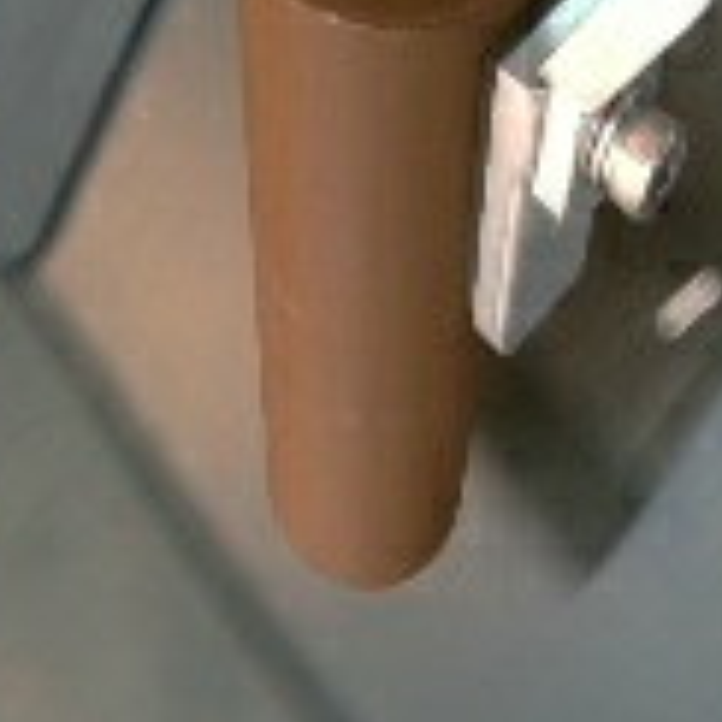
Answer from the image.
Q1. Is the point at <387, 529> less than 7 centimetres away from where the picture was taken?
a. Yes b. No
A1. b

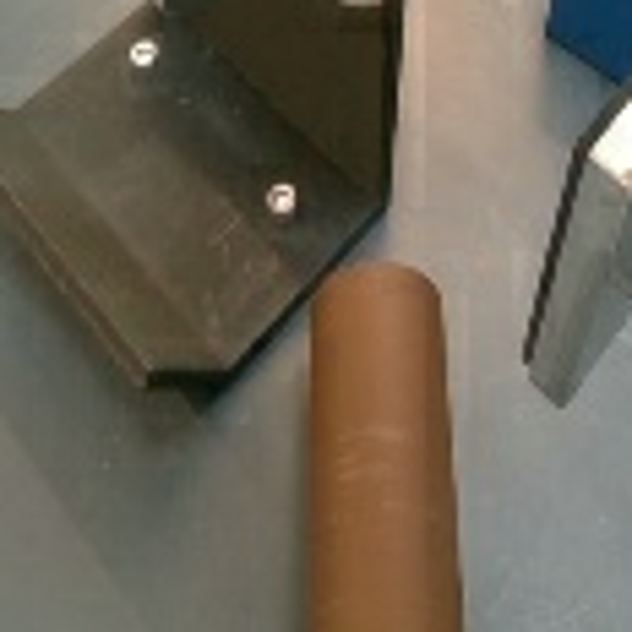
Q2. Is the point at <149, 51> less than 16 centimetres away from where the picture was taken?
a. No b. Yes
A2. a

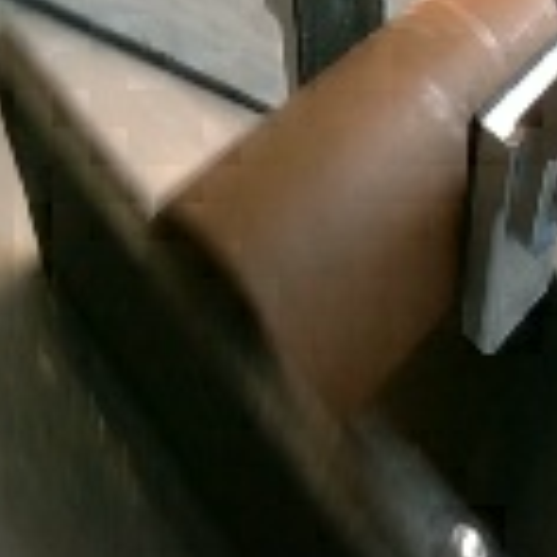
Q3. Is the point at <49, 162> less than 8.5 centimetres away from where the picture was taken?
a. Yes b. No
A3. b

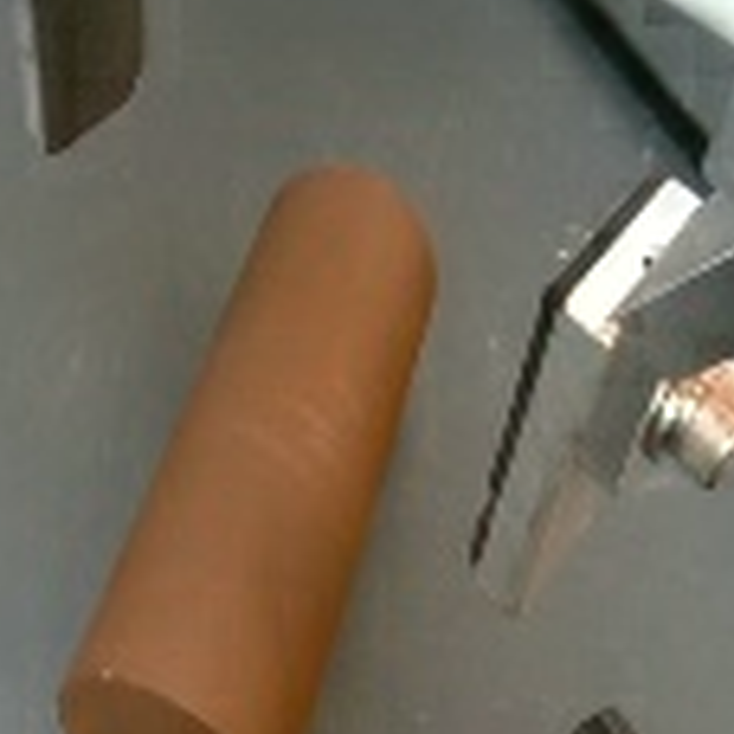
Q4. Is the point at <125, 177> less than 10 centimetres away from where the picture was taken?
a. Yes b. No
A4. b

